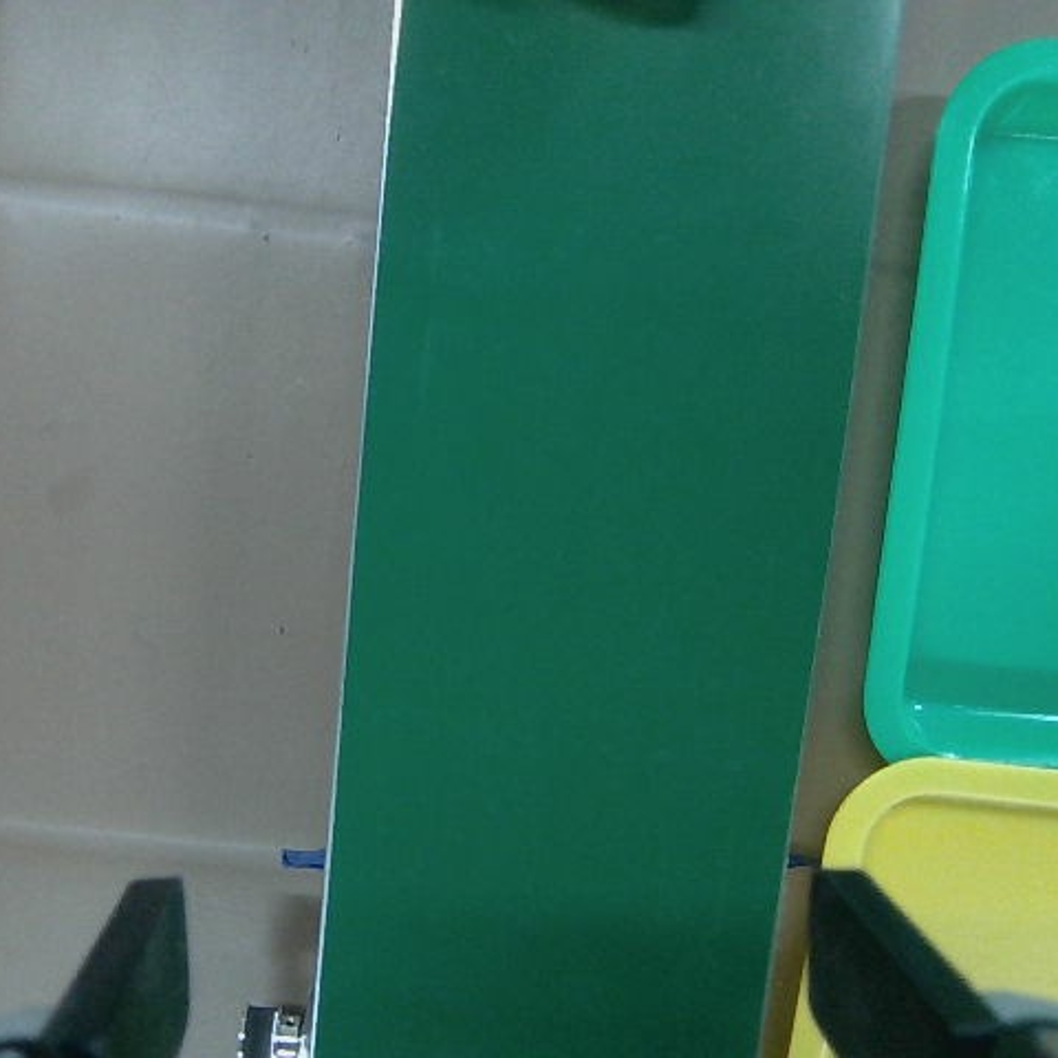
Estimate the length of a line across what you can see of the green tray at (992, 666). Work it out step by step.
Real size ≈ 24.9 cm
Edges: (991, 58), (991, 759)
Size in pixels = 759 - 58 = 701 px
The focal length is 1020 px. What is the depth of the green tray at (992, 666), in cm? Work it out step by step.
Distance = focal length · real size / size in pixels = 1020 · 24.9 / 701 = 36.2 cm
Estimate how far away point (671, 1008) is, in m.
0.337
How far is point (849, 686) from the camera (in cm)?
39.6
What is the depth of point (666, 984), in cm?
33.6
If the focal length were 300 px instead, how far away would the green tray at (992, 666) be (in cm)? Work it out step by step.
Distance = focal length · real size / size in pixels = 300 · 24.9 / 701 = 10.7 cm
